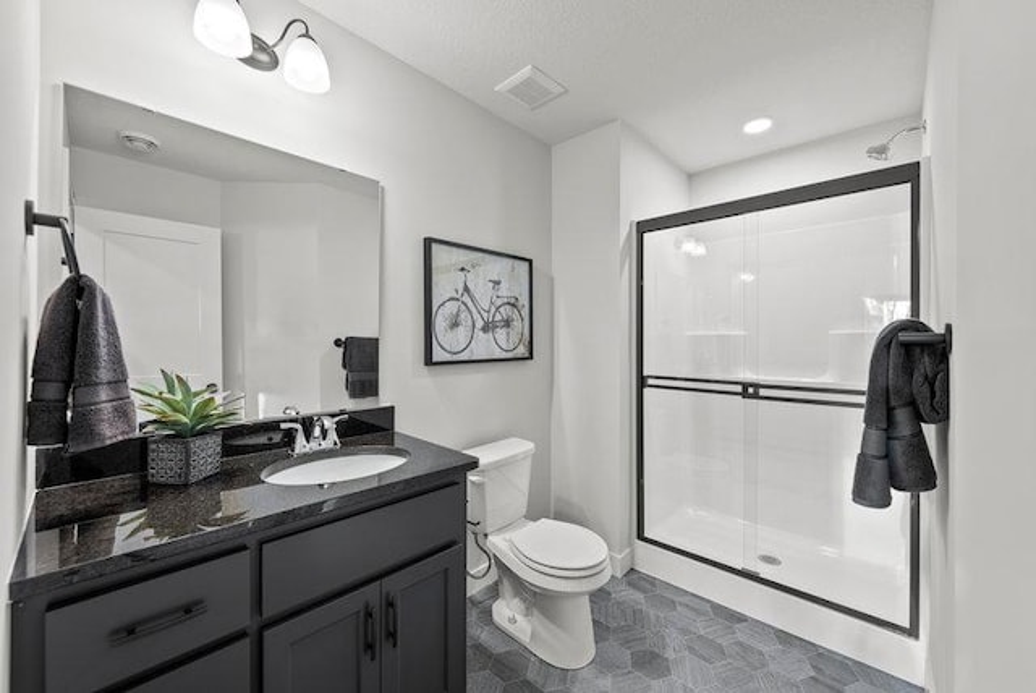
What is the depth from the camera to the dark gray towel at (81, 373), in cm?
95.4
